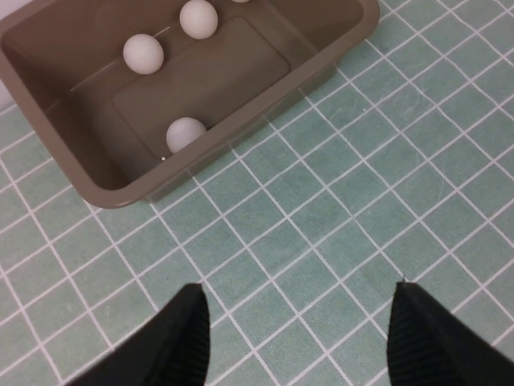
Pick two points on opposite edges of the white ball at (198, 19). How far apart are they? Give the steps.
Physical size ≈ 3.9 cm
Edge pixels: (179, 19), (217, 19)
Apparent size = 217 - 179 = 38 px
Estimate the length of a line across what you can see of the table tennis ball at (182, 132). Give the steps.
Physical size ≈ 3.6 cm
Edge pixels: (167, 143), (198, 121)
Apparent size = sqrt((198 - 167)^2 + (143 - 121)^2) = 38 px
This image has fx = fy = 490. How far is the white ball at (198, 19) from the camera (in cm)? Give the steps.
Depth = focal length * physical size / apparent size = 490 * 3.9 / 38 = 50.3 cm
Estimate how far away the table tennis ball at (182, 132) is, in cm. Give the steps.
Depth = focal length * physical size / apparent size = 490 * 3.6 / 38 = 46.4 cm
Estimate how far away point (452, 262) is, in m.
0.443
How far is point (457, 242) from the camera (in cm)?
45.0
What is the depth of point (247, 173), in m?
0.481
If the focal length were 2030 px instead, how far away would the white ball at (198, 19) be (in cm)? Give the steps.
Depth = focal length * physical size / apparent size = 2030 * 3.9 / 38 = 208.3 cm
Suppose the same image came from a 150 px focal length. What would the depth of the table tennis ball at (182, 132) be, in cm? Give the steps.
Depth = focal length * physical size / apparent size = 150 * 3.6 / 38 = 14.2 cm
